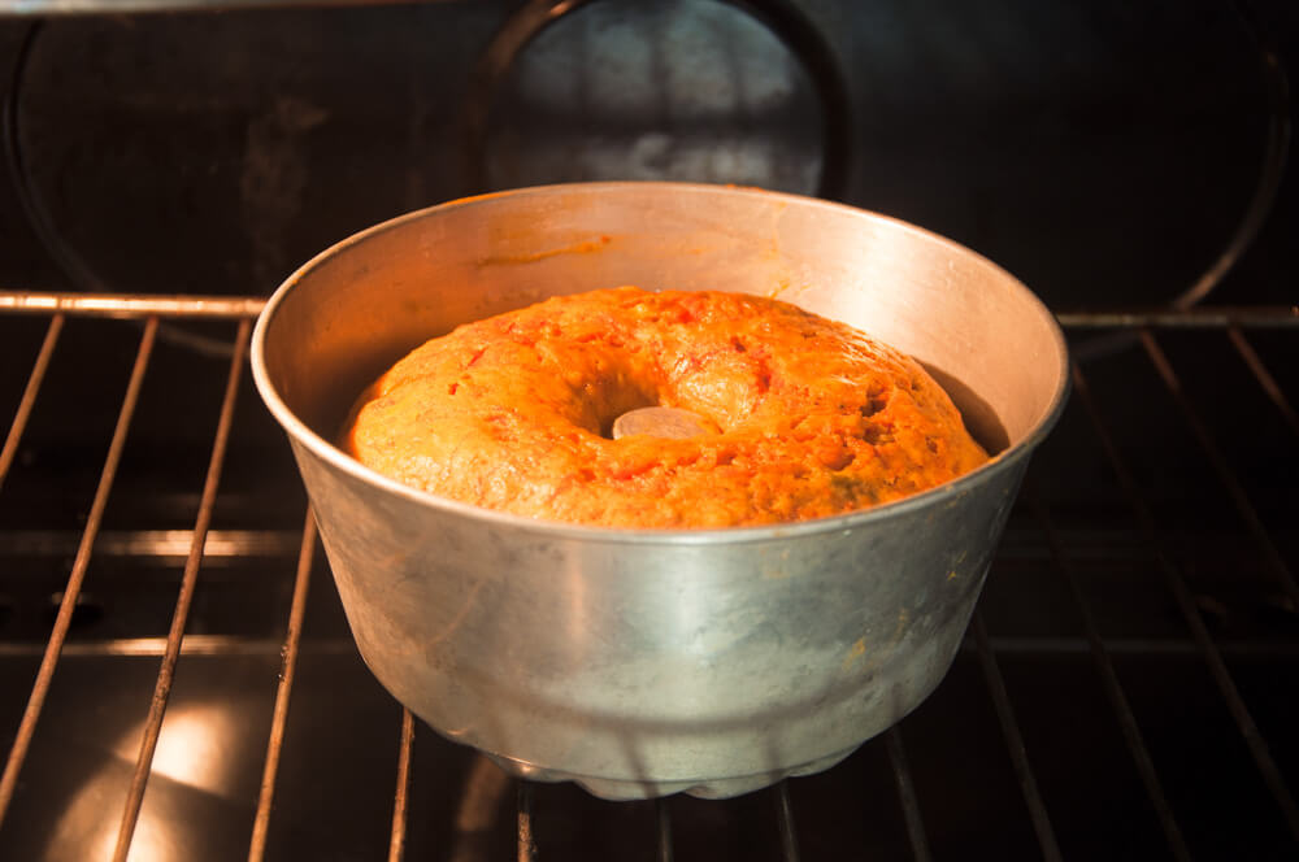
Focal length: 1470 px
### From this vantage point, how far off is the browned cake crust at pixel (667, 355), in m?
Estimated at 0.524 meters.

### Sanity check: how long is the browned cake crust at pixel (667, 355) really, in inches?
I'd guess 7.8 inches.

